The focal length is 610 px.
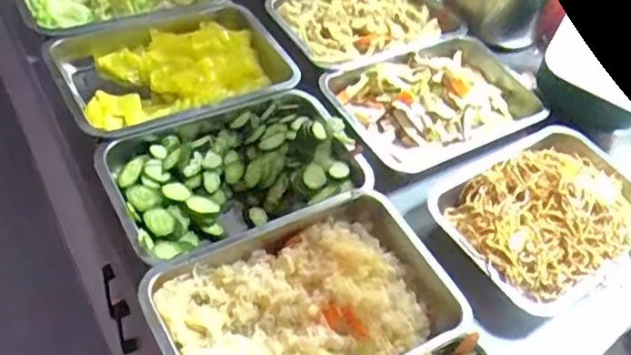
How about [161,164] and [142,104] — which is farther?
[142,104]

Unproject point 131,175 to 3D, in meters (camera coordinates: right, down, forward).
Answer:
(-0.209, -0.003, 0.690)

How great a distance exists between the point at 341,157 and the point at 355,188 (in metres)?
0.05

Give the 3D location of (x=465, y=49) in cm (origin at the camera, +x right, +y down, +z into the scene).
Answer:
(23.2, -19.8, 94.5)

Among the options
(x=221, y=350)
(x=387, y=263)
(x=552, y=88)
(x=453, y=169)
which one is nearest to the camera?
(x=221, y=350)

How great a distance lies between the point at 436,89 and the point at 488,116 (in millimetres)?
81

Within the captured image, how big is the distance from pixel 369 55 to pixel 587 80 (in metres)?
0.31

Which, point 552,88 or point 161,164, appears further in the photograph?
point 552,88

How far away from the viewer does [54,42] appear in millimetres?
821

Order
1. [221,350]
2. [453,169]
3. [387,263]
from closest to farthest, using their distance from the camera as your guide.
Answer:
1. [221,350]
2. [387,263]
3. [453,169]

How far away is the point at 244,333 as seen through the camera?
2.021ft

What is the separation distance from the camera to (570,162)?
76.2 cm

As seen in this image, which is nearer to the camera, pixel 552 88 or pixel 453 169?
pixel 453 169

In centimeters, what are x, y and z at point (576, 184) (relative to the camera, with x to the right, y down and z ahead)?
(31.3, 0.8, 72.9)

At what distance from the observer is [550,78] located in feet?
2.81

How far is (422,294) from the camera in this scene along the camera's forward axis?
67.7 cm

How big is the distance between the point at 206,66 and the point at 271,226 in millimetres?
268

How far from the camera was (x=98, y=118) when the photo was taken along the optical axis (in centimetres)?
77.1

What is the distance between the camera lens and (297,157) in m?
0.75

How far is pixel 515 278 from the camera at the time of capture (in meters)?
0.67

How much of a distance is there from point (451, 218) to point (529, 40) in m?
0.41

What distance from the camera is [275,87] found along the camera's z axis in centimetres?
81.5

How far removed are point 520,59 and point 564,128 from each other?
0.23 metres
